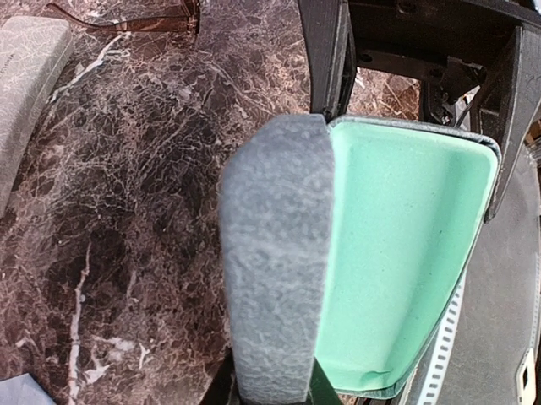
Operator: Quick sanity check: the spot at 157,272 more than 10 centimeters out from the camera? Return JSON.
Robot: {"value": true}
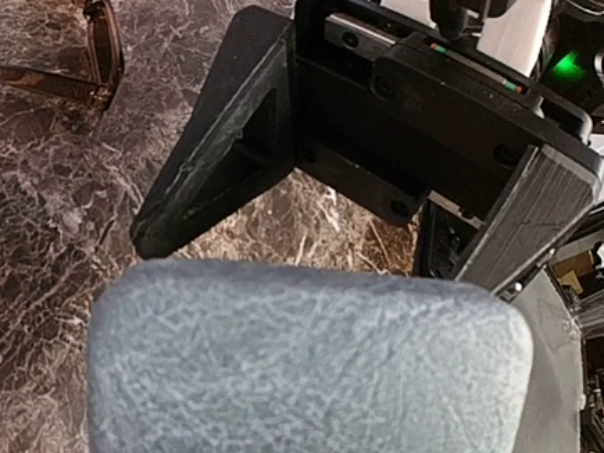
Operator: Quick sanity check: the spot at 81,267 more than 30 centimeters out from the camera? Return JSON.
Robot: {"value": false}
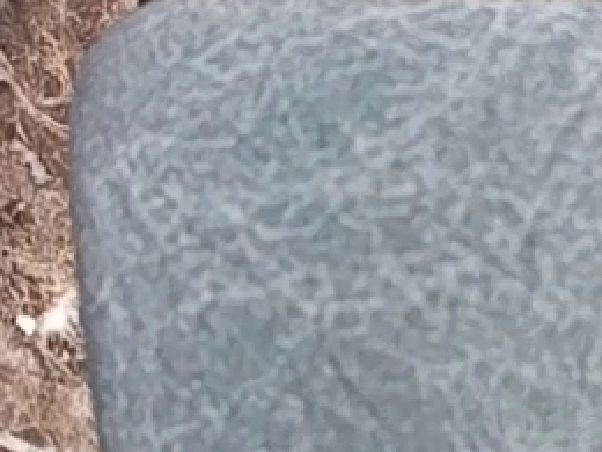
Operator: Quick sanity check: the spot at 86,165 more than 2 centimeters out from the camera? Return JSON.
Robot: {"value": true}
